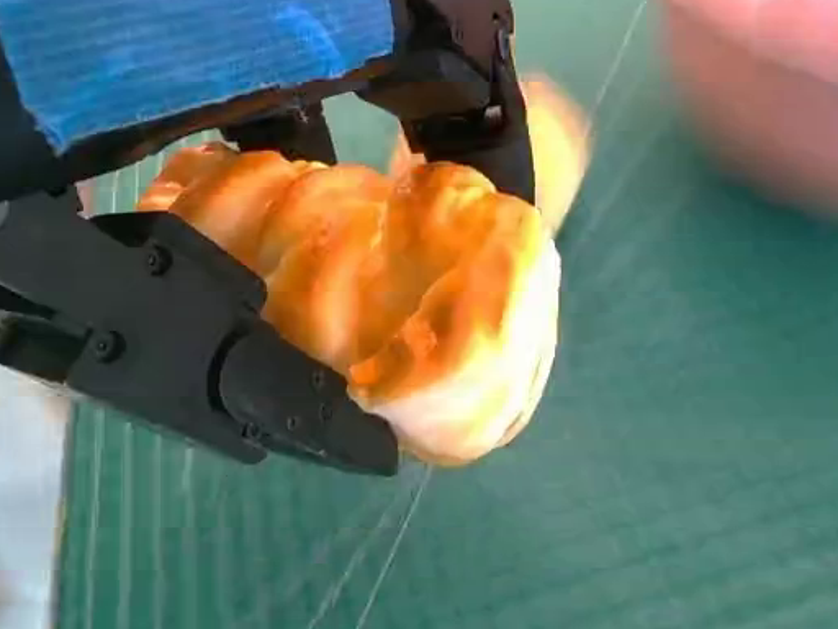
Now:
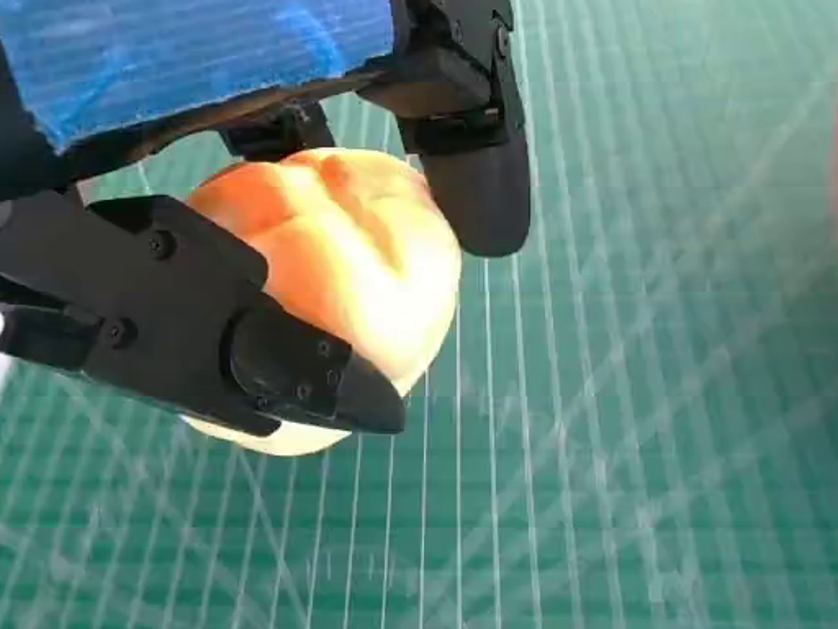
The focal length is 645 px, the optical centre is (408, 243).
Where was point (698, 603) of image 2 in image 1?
[647, 304]
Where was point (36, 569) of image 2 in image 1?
hidden
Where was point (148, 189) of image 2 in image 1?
hidden
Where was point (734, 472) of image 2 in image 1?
[646, 234]
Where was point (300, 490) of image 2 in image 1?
hidden
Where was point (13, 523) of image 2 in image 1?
hidden
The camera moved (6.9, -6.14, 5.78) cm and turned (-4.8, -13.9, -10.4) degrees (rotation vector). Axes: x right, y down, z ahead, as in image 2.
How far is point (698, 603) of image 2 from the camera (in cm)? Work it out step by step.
Same point in image 1: (647, 304)
Lens distortion: small
Without the rotation = (647, 304) rotated by (4.8, 13.9, 10.4) degrees = (830, 317)
Disparity in y = 317 − 603 = -286 px
Pixels from centre = 317 − 243 = 74 px
Depth = (focal length × move down − pixels from centre × move ahead) ÷ disparity = (645 × (-6.14) − 74 × 5.78) ÷ (-286) = (-3960.3 − 427.72) ÷ (-286) = -4388.02 ÷ (-286) = 15.3 cm
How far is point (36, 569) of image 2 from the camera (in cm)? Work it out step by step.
Same point in image 1: hidden, so can't triangulate
Depth ≈ 17.6 cm
